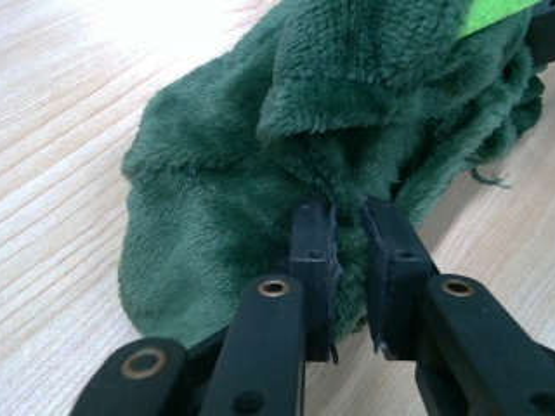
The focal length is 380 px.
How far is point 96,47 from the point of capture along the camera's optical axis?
0.196 metres

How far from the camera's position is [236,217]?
9.6 cm

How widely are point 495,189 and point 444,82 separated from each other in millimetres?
77

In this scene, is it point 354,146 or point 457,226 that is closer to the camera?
point 354,146

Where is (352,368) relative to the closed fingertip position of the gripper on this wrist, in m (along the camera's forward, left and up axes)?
(0.016, -0.008, -0.048)

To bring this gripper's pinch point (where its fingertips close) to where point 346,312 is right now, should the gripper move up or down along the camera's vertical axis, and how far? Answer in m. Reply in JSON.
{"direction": "down", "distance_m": 0.018}

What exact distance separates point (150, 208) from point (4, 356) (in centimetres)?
8.3

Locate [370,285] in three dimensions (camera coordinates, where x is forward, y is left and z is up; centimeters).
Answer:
(8.6, -2.2, -1.8)

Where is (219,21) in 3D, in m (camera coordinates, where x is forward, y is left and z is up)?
(0.205, 0.031, 0.101)

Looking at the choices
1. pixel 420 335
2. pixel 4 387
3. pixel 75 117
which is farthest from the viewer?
pixel 75 117

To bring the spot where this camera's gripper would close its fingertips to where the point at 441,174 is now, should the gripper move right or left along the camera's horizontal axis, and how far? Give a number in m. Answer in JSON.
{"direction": "right", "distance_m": 0.028}

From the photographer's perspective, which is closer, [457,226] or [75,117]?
[457,226]

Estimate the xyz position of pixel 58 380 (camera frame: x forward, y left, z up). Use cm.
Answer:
(12.7, 7.1, -5.6)

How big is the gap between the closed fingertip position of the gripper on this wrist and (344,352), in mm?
47

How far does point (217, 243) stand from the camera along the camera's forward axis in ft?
0.308

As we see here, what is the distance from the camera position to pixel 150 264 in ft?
0.317

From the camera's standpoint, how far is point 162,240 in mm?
96

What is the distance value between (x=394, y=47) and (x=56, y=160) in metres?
0.146

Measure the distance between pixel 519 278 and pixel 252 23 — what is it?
0.588 feet

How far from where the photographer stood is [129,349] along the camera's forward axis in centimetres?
6.1

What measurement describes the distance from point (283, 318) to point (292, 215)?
1.50 inches

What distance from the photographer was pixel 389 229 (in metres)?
0.083

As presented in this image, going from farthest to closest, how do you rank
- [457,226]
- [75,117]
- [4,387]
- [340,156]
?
[75,117] → [457,226] → [4,387] → [340,156]

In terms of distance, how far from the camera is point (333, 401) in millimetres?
124

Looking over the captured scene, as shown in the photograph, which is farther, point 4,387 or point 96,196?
point 96,196

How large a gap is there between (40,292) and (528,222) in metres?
0.192

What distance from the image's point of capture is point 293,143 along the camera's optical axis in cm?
9.0
